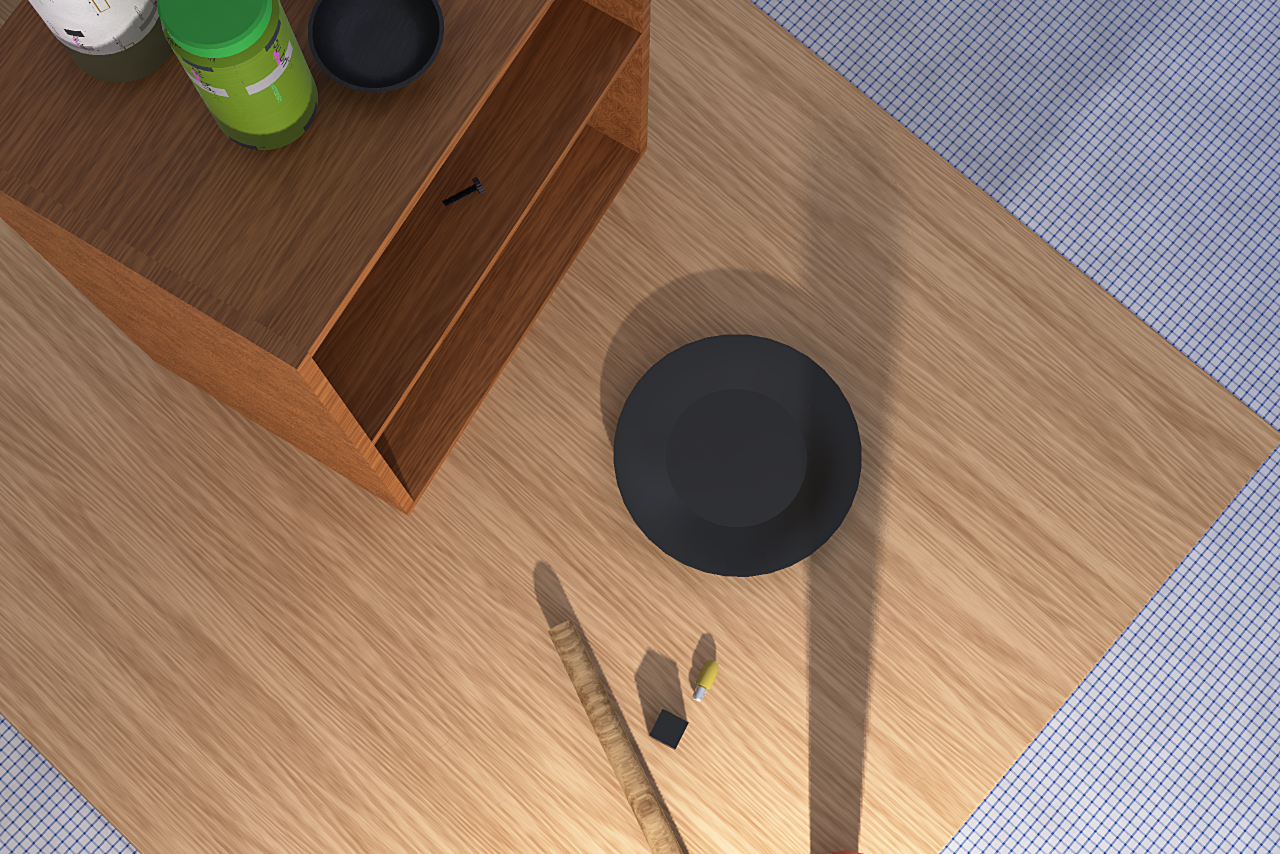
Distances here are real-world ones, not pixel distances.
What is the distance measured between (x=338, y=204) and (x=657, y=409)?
563 millimetres

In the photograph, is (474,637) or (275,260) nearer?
(275,260)

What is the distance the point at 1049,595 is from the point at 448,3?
813 millimetres

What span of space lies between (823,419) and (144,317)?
0.640 metres

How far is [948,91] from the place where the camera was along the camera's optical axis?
7.649ft

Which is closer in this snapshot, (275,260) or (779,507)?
(275,260)

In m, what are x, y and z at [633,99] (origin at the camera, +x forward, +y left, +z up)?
(1.493, 0.006, 0.305)

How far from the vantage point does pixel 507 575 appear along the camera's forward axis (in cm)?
152.3

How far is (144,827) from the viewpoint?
146.8 cm

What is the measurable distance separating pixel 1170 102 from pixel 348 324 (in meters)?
1.493

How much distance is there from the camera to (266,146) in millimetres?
1041

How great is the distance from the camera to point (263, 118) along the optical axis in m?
1.002

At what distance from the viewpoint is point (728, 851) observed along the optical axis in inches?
57.72

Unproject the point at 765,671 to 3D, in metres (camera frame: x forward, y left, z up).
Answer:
(1.504, -0.118, -0.229)

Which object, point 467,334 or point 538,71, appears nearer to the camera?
point 538,71

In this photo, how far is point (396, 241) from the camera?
4.306 ft

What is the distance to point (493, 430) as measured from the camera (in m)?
1.555
